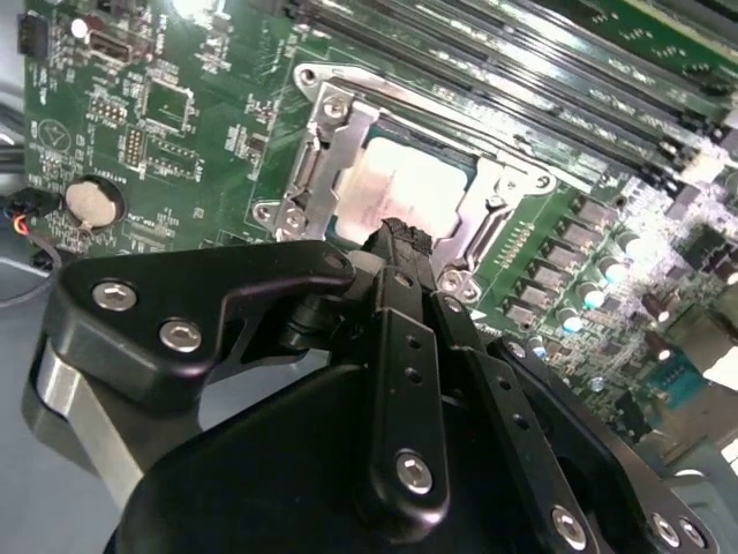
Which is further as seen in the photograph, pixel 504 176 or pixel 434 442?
pixel 504 176

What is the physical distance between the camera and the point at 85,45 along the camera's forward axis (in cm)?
15.7

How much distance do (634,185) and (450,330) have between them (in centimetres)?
11.0

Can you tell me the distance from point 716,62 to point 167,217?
0.637ft

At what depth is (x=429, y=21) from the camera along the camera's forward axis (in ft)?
0.48

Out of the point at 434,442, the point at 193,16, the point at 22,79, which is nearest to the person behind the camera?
the point at 434,442

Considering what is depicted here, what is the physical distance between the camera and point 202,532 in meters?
0.05

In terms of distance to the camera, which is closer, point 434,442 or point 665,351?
point 434,442

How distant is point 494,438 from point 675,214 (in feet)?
0.48

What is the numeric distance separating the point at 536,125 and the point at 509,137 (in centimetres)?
1.0

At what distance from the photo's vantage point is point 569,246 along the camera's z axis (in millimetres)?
183

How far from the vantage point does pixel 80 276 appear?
7.0cm

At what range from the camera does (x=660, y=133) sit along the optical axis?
15.7 cm

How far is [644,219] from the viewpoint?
178mm

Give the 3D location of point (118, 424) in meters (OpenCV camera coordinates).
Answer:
(-0.035, 0.021, 0.064)

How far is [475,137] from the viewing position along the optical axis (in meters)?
0.16

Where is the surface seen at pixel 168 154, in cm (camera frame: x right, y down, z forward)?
(-7.6, -4.7, 17.6)

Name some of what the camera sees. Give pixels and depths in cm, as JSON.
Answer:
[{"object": "chip", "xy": [404, 184], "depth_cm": 16.8}]
